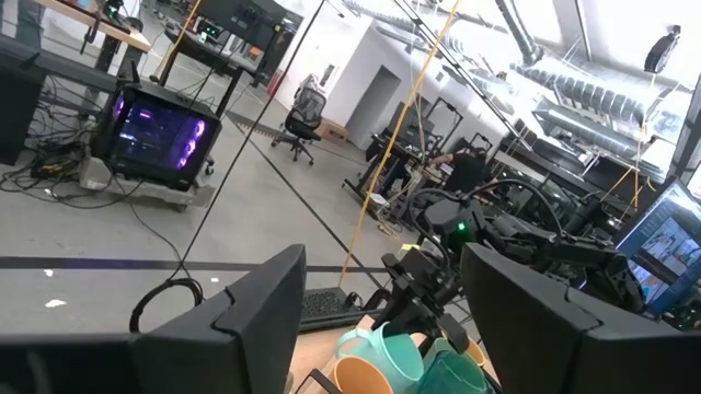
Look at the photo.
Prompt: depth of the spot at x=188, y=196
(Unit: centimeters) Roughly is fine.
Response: 242 centimeters

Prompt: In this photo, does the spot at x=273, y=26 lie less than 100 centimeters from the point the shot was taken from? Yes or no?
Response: no

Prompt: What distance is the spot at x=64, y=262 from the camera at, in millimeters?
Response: 1554 millimeters

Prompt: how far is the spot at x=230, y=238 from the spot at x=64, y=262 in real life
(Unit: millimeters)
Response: 1084 millimeters

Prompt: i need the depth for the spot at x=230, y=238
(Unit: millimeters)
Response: 2564 millimeters

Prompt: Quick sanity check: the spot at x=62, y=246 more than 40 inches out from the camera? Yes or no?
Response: yes

